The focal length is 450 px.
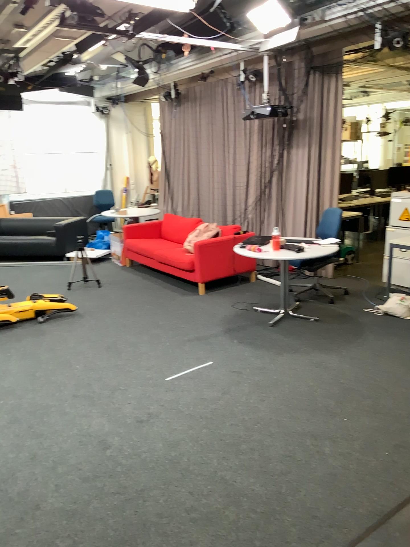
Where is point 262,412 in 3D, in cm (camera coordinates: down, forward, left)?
(92, 290, -37)

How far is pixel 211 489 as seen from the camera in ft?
7.34

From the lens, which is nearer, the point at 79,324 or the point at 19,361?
the point at 19,361

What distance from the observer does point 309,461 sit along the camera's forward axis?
2.41m

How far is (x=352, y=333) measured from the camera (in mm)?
4094

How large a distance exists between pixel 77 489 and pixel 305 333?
2.47 metres

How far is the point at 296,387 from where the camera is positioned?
319 centimetres

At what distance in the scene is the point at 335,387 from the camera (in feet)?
10.4

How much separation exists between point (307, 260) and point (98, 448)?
2.47 m

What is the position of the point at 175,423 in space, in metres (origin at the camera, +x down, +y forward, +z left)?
(0.96, 2.81, 0.18)

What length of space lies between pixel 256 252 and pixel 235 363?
1.15 metres

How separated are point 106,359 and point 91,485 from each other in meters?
1.50

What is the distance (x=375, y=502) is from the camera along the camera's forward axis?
2.13 m

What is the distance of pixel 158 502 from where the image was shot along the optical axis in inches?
85.4

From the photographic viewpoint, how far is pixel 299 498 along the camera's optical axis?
2162 millimetres

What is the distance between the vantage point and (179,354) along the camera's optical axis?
3.79 meters

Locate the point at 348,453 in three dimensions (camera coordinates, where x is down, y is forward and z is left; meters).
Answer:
(1.01, 2.47, -0.78)

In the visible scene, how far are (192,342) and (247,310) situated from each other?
38.3 inches

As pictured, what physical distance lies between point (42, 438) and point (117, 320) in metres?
2.00
